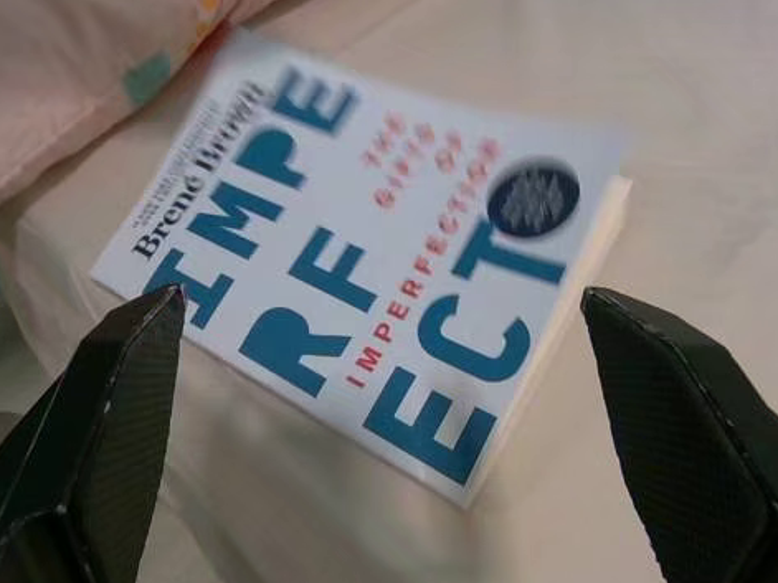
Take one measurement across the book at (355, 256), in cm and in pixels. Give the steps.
Physical span ≈ 14.0 cm
Edges: (277, 392), (445, 102)
Span in the image = √((445 − 277)² + (392 − 102)²) = 335 px
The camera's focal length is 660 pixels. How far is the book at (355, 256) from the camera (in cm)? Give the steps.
Depth = focal length × physical span / span in the image = 660 × 14.0 / 335 = 27.6 cm
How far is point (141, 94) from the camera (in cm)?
40.8
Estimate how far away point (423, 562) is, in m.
0.215
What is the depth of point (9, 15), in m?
0.350
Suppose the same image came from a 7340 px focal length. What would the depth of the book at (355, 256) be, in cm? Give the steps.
Depth = focal length × physical span / span in the image = 7340 × 14.0 / 335 = 306.7 cm
